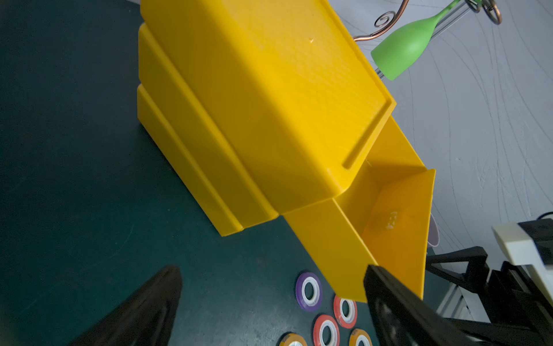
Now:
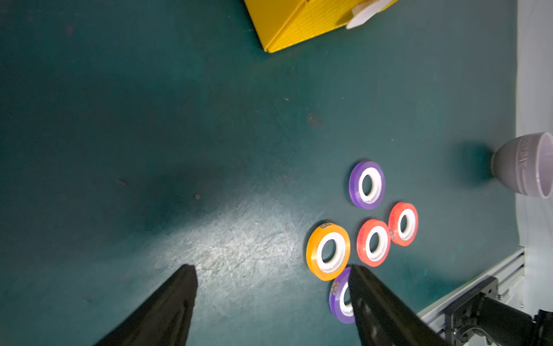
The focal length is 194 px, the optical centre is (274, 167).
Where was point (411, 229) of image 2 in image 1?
[352, 312]
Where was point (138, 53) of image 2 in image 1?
[147, 272]
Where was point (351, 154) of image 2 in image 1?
[292, 272]
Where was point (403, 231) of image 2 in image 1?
[346, 316]
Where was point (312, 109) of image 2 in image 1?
[258, 254]
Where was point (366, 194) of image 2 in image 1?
[310, 298]
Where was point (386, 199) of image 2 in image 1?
[327, 295]
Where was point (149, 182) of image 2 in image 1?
out of view
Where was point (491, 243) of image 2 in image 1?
[427, 290]
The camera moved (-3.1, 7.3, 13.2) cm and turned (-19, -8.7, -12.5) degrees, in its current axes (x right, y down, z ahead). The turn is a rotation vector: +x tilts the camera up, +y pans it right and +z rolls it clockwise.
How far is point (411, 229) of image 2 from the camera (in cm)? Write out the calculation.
Same point in image 1: (352, 312)
Lens distortion: small, but non-square pixels can throw off triangulation
Depth ≈ 26.6 cm
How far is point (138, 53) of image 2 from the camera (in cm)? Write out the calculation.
Same point in image 1: (147, 272)
Lens distortion: small, but non-square pixels can throw off triangulation
Depth ≈ 12.9 cm
